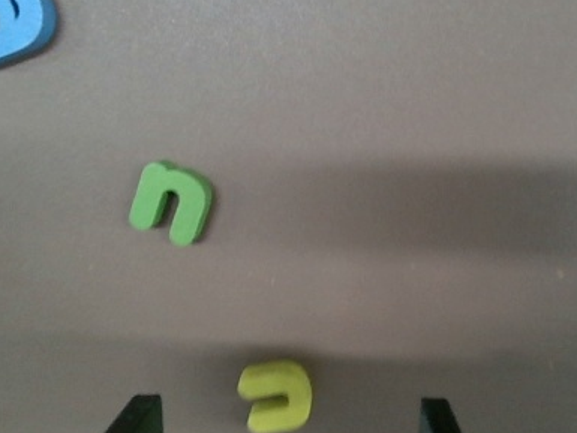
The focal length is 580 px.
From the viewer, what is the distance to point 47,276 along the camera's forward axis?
0.707 ft

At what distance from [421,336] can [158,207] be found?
0.101m

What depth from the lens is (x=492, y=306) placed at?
19.7 cm

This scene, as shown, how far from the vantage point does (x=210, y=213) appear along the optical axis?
203 millimetres

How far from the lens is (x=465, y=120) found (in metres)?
0.185

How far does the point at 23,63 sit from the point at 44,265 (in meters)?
0.071

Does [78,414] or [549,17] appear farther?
[78,414]

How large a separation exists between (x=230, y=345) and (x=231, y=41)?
10.6 cm

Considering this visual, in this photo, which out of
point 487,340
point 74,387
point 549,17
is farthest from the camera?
point 74,387

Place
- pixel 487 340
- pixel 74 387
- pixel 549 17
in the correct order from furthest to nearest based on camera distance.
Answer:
pixel 74 387 > pixel 487 340 > pixel 549 17

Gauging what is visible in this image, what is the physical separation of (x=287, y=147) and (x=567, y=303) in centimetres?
11.0

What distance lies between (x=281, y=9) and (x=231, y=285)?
0.095 meters

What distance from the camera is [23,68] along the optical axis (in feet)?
0.656

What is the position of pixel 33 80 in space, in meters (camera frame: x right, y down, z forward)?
(-0.085, -0.046, 0.201)

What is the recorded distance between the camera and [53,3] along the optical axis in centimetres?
19.2

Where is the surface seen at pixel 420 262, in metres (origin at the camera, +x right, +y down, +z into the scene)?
(0.046, 0.016, 0.197)

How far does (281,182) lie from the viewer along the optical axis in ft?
0.647

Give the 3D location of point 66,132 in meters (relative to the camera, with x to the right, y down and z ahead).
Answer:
(-0.075, -0.029, 0.203)

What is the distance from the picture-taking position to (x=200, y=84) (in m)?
0.194

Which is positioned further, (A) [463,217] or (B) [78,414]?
(B) [78,414]

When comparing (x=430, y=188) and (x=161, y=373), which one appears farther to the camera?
(x=161, y=373)

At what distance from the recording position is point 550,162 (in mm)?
184
